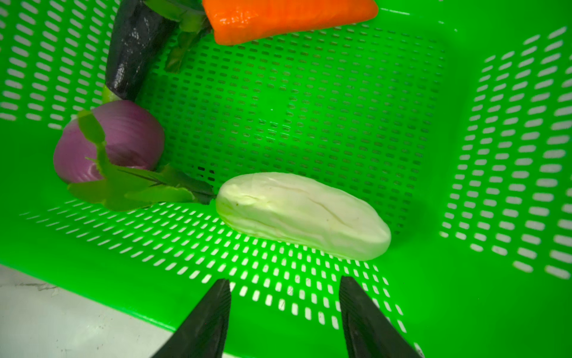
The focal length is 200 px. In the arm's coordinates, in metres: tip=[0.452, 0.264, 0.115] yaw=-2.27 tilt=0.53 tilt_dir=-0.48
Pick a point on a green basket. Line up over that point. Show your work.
Green basket: at (495, 124)
Spot straight below the gripper: (290, 244)
Offset right in the image ~ 0.141 m
Offset up in the image ~ 0.083 m
Image right, in the arm's axes = (cos(yaw), sin(yaw)) = (cos(-2.27), sin(-2.27)) = (-0.644, -0.765)
Image up, in the arm's axes = (-sin(yaw), cos(yaw)) = (0.765, -0.644)
Move = offset right * image right + offset up * image up = 0.141 * (-0.644, -0.765) + 0.083 * (0.765, -0.644) = (-0.027, -0.161) m
Goal = tip + move = (0.452, 0.264) + (-0.027, -0.161) = (0.425, 0.103) m
Length of the move = sqrt((-0.027)**2 + (-0.161)**2) = 0.163 m
Lined up already (within 0.02 m)? 0.163 >= 0.02, so no
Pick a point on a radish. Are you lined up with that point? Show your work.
Radish: at (303, 213)
Spot straight below the gripper: (290, 244)
Offset right in the image ~ 0.011 m
Offset up in the image ~ 0.026 m
Image right, in the arm's axes = (cos(yaw), sin(yaw)) = (cos(-2.27), sin(-2.27)) = (-0.644, -0.765)
Image up, in the arm's axes = (-sin(yaw), cos(yaw)) = (0.765, -0.644)
Move = offset right * image right + offset up * image up = 0.011 * (-0.644, -0.765) + 0.026 * (0.765, -0.644) = (0.013, -0.025) m
Goal = tip + move = (0.452, 0.264) + (0.013, -0.025) = (0.465, 0.239) m
Length of the move = sqrt(0.013**2 + (-0.025)**2) = 0.028 m
Lined up (within 0.02 m)? 0.028 >= 0.02, so no
